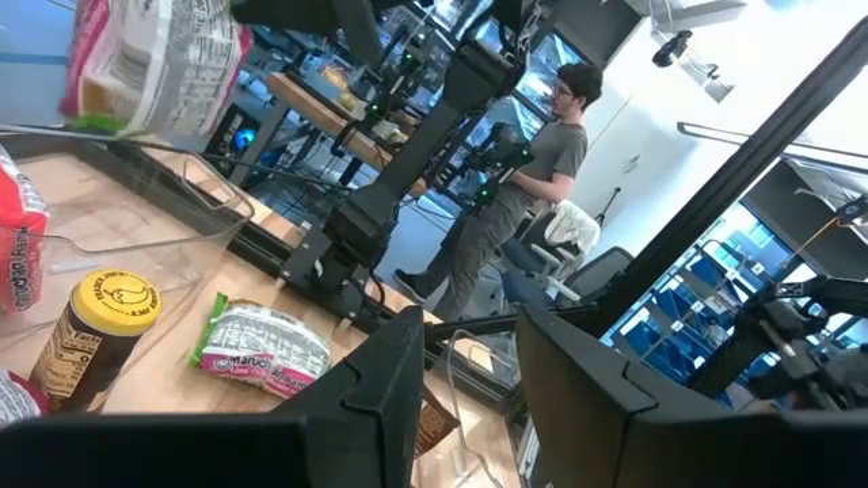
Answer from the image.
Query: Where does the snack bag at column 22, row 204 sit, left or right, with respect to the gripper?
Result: Left.
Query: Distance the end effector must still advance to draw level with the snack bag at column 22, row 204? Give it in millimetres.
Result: 185 millimetres.
